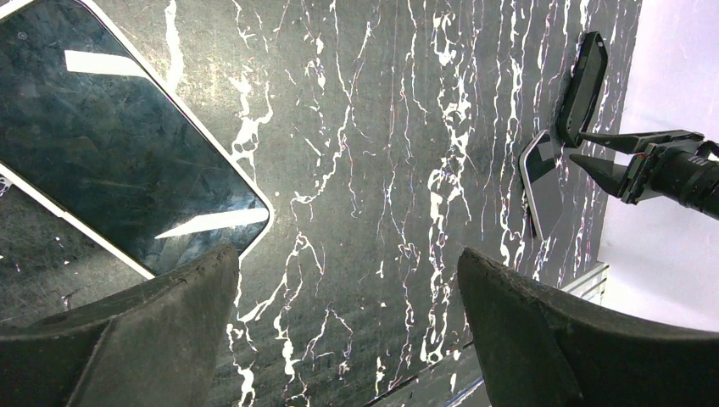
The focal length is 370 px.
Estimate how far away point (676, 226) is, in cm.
64.6
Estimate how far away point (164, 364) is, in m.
0.090
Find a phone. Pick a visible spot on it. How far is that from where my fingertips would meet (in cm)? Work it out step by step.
Where the fingertips would meet: pixel (346, 250), depth ≈ 14.9 cm
Phone: pixel (113, 156), depth ≈ 16.9 cm
Ahead = object depth − fingertip depth = 16.9 − 14.9 = 2.0 cm
Right of the fingertips ≈ -10.9 cm
Down from the fingertips ≈ -4.1 cm
Total distance = √(ahead² + right² + down²) = √(2.0² + (-10.9)² + (-4.1)²) = 11.8 cm
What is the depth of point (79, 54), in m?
0.154
